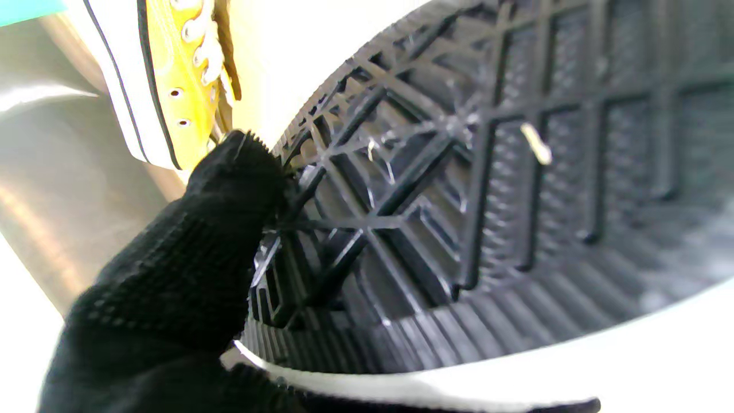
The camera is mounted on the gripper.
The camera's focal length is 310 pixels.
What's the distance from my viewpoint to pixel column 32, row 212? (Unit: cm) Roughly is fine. Somewhere near 43 centimeters.
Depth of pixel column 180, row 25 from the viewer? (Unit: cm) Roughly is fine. Around 15 centimeters.
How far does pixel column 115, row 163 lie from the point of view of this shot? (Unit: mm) Looks like 493 millimeters.
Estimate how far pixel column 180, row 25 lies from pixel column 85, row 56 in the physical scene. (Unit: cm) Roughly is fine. 54 centimeters
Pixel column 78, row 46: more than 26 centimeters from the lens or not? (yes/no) Yes.
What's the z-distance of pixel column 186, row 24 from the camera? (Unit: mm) Pixel column 186, row 24 sits about 154 millimeters away.
